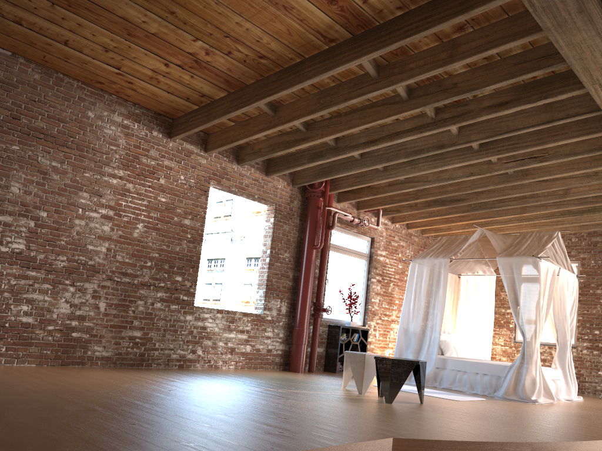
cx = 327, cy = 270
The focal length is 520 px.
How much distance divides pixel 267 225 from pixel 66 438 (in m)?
6.04

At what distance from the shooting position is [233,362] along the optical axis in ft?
25.8

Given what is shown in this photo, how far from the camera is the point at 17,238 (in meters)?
5.70

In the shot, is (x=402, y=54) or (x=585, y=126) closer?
(x=402, y=54)

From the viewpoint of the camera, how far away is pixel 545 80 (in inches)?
215

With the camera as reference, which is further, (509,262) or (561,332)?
(561,332)

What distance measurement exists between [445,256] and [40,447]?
7132mm

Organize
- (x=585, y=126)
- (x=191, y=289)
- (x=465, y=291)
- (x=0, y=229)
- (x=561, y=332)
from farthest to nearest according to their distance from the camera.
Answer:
1. (x=465, y=291)
2. (x=561, y=332)
3. (x=191, y=289)
4. (x=585, y=126)
5. (x=0, y=229)

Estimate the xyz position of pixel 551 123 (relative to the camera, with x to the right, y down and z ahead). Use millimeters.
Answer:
(2575, -1693, 5953)

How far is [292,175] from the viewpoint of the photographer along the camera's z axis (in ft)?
28.9

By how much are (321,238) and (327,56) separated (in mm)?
3811

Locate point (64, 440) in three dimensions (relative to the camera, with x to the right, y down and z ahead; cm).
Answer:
(-137, 89, 272)

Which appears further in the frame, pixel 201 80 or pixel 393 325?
pixel 393 325

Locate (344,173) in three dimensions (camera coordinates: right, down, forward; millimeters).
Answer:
(262, -1499, 8021)

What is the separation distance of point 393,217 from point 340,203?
1738mm

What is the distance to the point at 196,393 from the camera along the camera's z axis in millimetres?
4960

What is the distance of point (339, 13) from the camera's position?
4652 millimetres

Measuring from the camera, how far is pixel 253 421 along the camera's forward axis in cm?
381

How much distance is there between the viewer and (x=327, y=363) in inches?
367

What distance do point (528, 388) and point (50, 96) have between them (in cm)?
719

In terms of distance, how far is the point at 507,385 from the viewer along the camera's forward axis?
7.44 metres

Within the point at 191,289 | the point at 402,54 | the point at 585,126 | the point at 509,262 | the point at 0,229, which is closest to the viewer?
the point at 402,54

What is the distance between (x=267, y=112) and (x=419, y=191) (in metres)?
3.63
